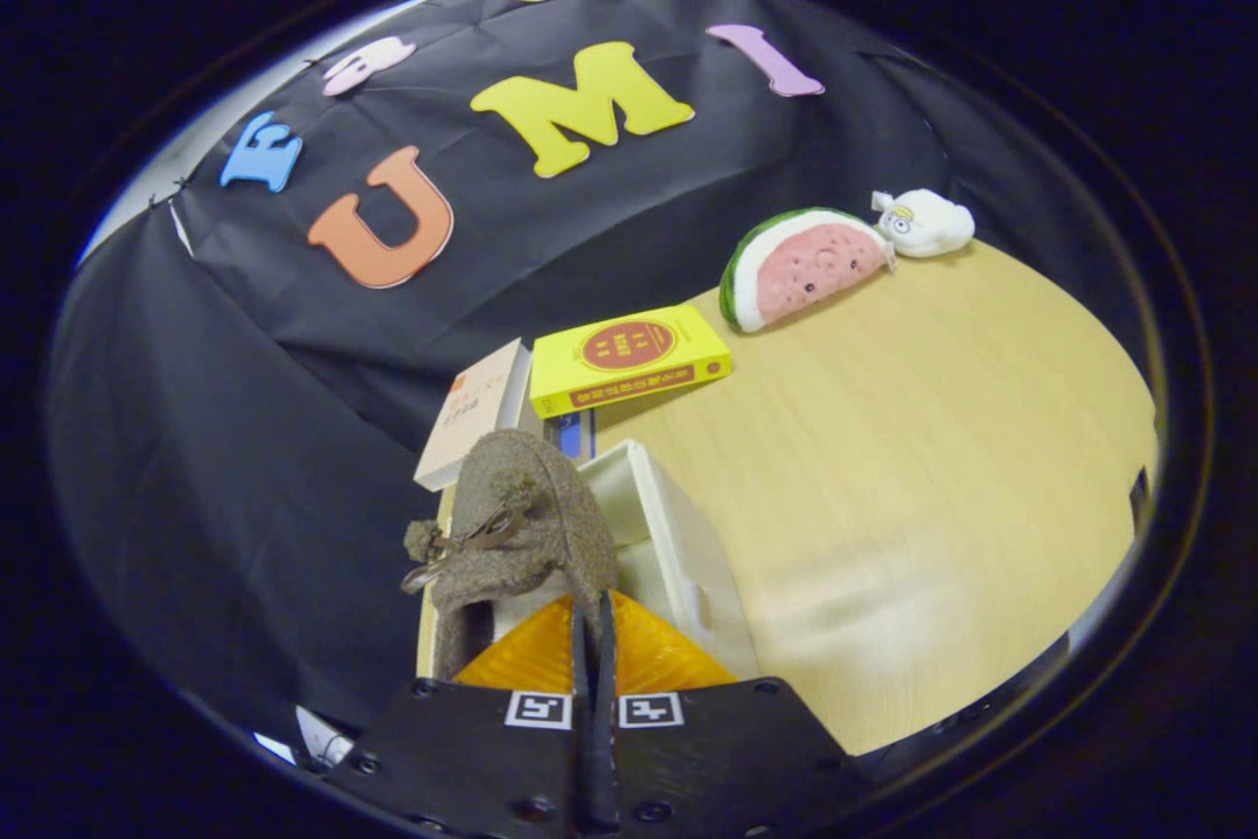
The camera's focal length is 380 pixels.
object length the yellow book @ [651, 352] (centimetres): 26.9
